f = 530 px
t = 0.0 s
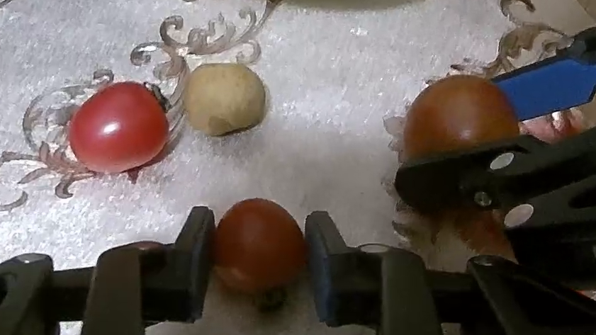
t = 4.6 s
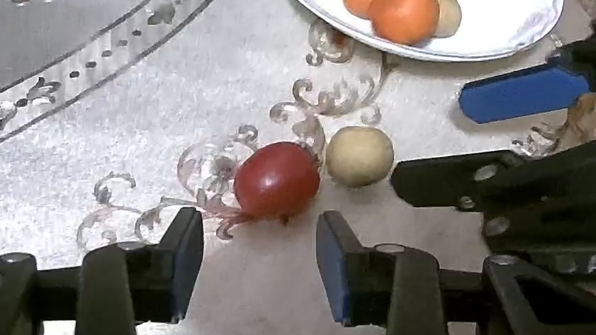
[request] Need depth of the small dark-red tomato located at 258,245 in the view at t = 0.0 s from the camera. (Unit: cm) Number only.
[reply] 13.5
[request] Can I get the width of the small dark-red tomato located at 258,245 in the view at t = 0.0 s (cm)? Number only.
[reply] 2.7
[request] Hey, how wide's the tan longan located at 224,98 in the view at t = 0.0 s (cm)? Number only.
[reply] 2.9
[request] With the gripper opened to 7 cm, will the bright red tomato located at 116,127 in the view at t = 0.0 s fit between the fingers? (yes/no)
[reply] Yes.
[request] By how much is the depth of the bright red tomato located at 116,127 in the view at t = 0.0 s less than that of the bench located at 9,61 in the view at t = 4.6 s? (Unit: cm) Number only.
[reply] 9.5
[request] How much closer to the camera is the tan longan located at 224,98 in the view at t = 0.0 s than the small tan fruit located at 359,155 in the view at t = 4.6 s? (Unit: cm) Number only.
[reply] 3.5
